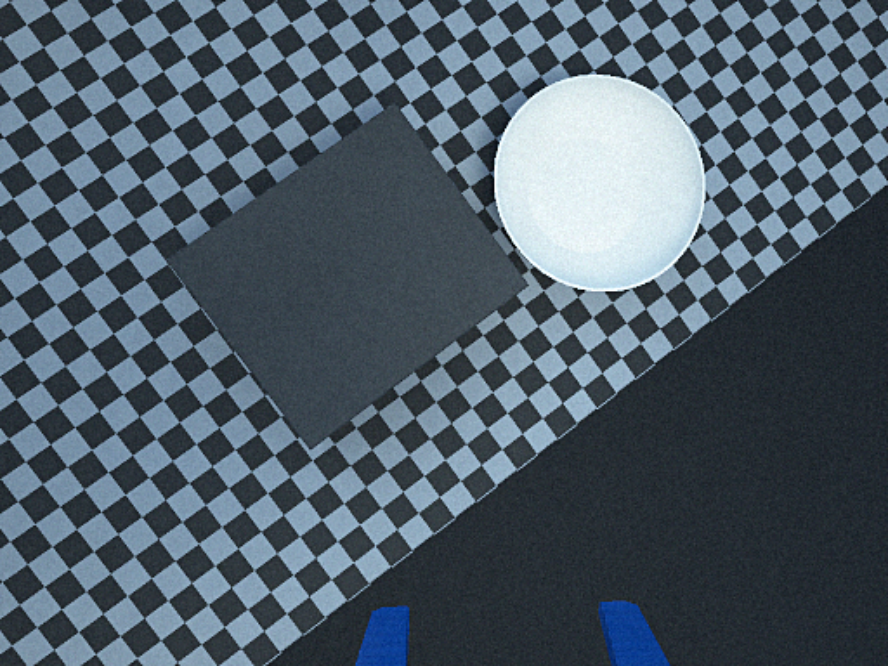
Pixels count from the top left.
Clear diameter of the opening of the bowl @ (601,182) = 101mm
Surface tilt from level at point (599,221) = 0°
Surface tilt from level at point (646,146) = 37°
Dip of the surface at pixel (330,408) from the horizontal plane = 0°
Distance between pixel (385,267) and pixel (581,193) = 114mm
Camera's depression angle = 83°
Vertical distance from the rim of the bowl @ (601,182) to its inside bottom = 22mm
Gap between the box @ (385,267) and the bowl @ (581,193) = 9mm
